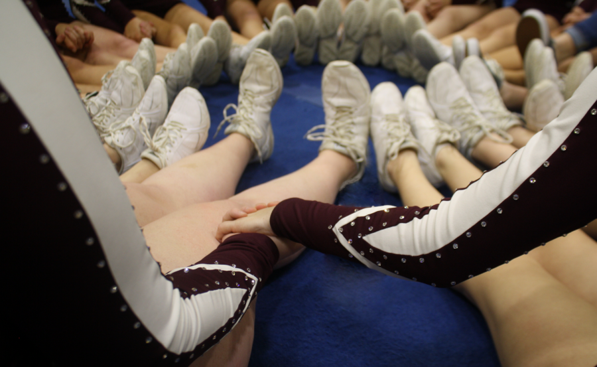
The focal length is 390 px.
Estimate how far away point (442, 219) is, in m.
0.387
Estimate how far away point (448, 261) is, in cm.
38.5
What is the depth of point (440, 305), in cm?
54.0
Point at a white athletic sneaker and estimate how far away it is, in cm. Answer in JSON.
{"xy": [345, 113], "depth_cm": 76.5}
